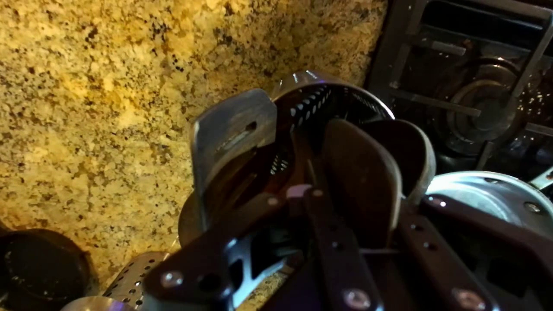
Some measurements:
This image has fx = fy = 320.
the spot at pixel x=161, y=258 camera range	46 cm
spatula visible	Yes
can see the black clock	No
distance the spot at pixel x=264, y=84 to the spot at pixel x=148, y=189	22 cm
